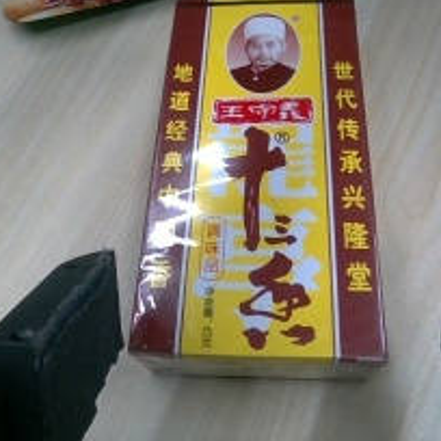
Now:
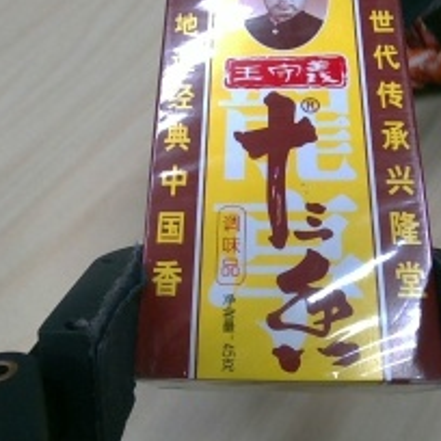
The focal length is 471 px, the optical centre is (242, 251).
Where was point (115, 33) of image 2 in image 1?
out of view
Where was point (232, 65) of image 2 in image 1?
moved
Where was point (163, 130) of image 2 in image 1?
moved
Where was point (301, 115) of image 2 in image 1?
moved
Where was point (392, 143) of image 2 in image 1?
moved
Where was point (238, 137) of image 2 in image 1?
moved
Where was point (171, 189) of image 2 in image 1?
moved
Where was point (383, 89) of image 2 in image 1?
moved
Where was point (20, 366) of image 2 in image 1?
on the gripper
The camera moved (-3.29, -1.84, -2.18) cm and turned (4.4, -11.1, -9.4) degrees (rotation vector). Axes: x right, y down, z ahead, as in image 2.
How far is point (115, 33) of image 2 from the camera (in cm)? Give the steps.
Match in image 1: out of view, so can't triangulate
Estimated depth ≈ 27.8 cm
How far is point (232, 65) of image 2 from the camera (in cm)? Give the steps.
Match in image 1: it moved, so can't triangulate
Estimated depth ≈ 9.6 cm
